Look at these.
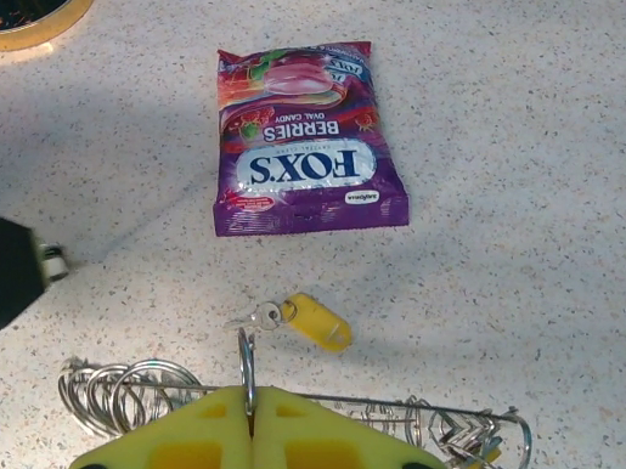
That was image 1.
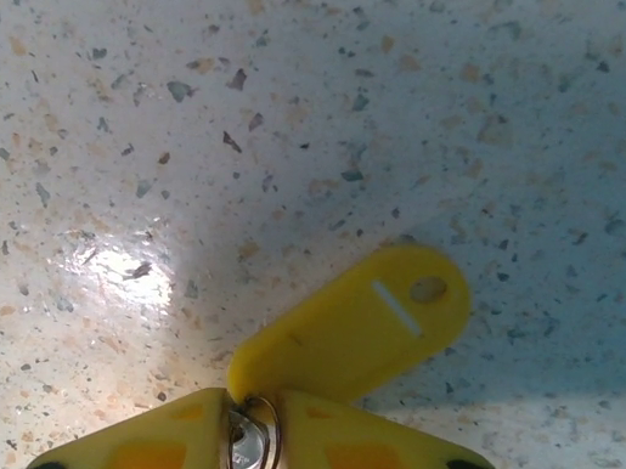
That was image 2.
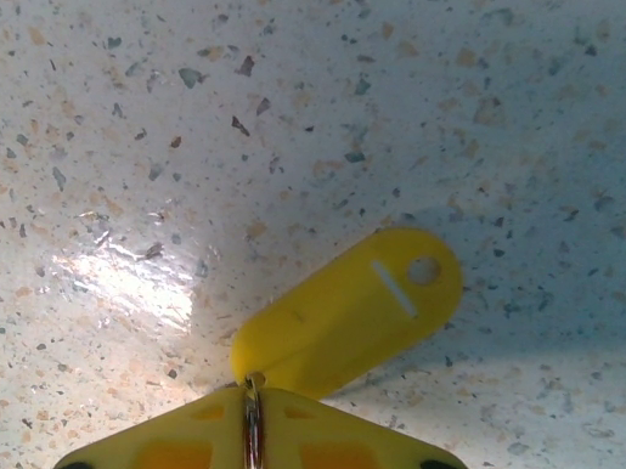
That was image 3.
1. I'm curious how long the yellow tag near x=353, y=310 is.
44 mm
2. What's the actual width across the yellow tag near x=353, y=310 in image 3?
22 mm
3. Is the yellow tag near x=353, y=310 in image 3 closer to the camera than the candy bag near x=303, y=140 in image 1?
yes
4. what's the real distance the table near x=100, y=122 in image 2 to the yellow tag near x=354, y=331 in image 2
58 mm
